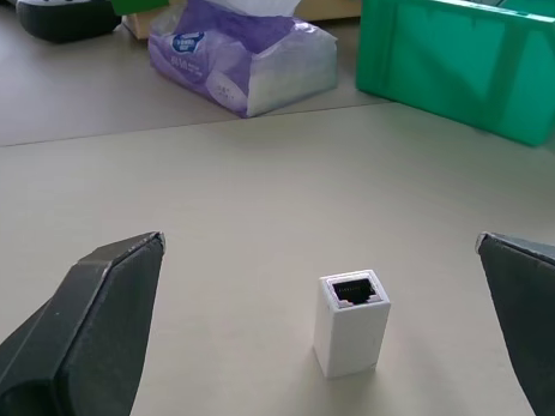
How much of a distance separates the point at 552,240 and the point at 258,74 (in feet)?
0.63

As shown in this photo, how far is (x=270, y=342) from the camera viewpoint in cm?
16.9

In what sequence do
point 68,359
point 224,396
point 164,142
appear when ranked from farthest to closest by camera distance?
1. point 164,142
2. point 224,396
3. point 68,359

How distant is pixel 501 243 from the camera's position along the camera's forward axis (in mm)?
94

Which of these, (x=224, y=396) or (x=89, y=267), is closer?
(x=89, y=267)

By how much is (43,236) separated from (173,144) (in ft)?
0.32

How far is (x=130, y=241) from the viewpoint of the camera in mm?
97

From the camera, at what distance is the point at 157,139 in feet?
0.94

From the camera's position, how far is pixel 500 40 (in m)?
0.27

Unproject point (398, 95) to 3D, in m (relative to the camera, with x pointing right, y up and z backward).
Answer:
(0.085, 0.079, -0.333)

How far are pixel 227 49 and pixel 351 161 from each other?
0.12 m

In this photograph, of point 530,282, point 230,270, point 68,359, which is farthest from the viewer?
point 230,270

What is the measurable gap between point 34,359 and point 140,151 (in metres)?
0.23

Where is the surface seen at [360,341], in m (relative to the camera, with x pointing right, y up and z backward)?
(0.027, -0.043, -0.150)

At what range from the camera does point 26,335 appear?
0.07 m

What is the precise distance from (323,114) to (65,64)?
208 mm

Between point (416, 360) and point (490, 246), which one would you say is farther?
point (416, 360)

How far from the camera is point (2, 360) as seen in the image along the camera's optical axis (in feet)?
0.20

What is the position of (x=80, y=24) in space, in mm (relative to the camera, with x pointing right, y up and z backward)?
(-167, 156, -407)

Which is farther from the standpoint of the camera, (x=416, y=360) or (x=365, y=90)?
(x=365, y=90)

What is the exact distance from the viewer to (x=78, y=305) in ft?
0.23

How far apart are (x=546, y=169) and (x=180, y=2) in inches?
11.26

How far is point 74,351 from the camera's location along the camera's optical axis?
2.45 inches
